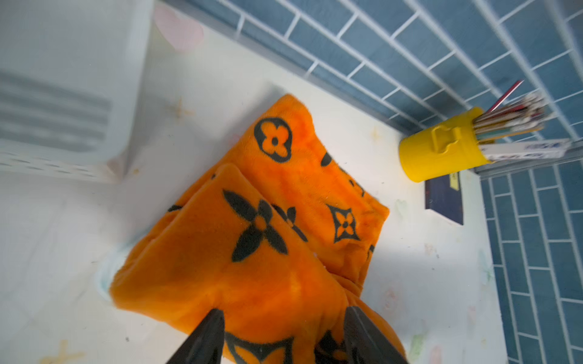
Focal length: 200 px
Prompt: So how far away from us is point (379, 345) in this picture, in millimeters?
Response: 66 mm.

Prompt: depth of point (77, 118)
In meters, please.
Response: Around 0.174 m.

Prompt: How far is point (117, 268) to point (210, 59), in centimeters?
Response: About 22.8 cm, straight-line.

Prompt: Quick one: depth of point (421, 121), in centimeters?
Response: Estimated at 45.5 cm.

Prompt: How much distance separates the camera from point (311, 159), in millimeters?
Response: Somewhere near 273 mm.

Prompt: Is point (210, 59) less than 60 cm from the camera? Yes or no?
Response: yes

